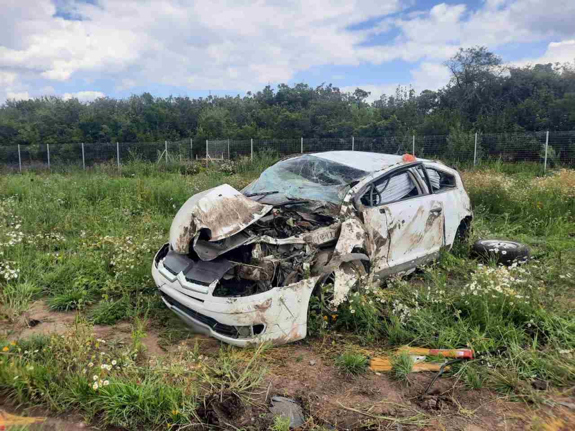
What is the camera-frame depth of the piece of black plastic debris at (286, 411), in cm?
283.8
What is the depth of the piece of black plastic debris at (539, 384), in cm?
299.4
